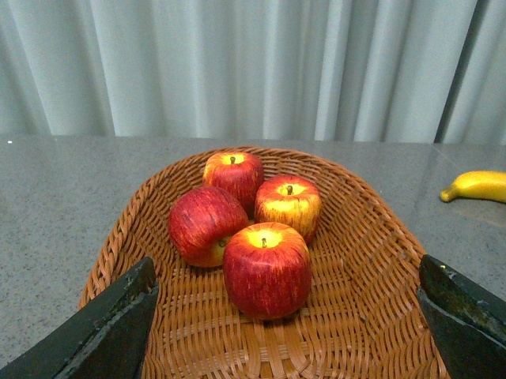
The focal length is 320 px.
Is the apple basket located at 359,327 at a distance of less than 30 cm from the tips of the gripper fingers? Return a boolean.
true
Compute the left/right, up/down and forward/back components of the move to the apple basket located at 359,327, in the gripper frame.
right by 7.3 cm, down by 14.0 cm and forward by 8.0 cm
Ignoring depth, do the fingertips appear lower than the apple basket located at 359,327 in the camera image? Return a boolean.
false
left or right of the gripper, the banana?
right
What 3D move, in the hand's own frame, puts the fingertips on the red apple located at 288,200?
right by 2.4 cm, down by 7.9 cm and forward by 16.7 cm
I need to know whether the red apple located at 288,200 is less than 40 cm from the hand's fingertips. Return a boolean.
true
